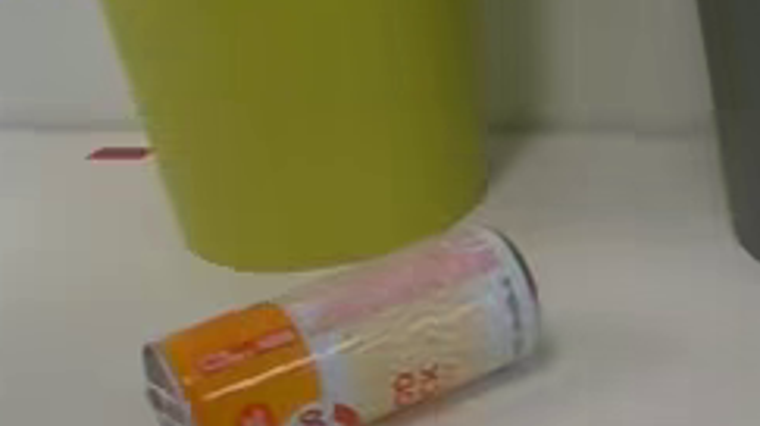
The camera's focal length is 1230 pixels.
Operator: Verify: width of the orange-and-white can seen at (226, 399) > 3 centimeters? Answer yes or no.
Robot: yes
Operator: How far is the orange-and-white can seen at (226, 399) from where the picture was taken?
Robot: roughly 39.0 centimeters
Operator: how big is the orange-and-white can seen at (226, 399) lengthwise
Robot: roughly 13.5 centimeters
